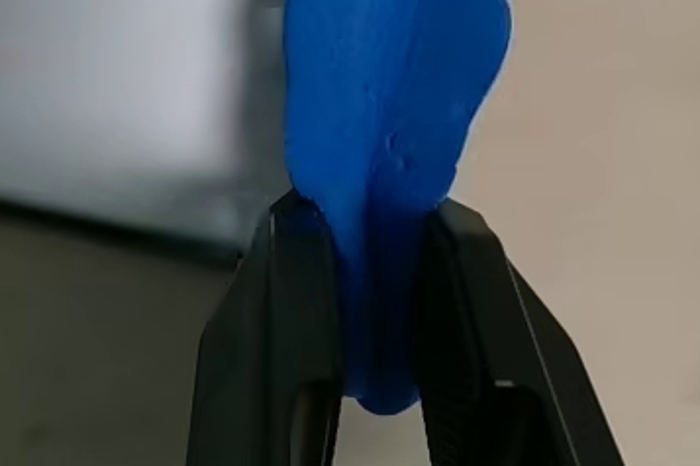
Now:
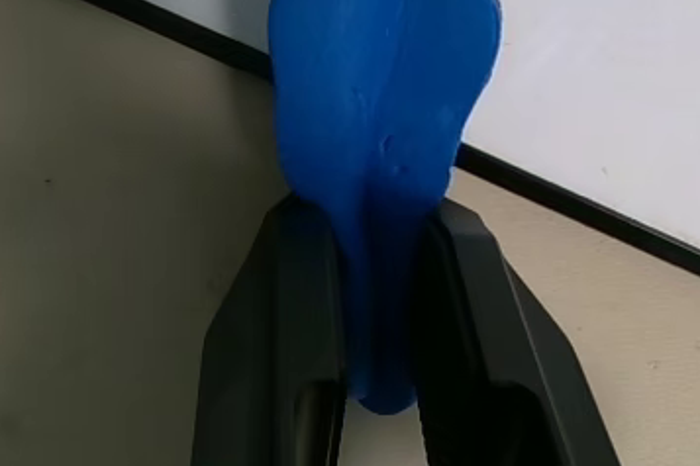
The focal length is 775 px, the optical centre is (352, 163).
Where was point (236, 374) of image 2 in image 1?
on the gripper
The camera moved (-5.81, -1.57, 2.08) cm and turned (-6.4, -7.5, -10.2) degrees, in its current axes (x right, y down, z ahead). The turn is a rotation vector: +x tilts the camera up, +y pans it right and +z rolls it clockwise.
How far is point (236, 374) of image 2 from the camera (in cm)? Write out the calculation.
Match in image 1: it moves with the camera, so can't triangulate
Estimated depth ≈ 8.8 cm
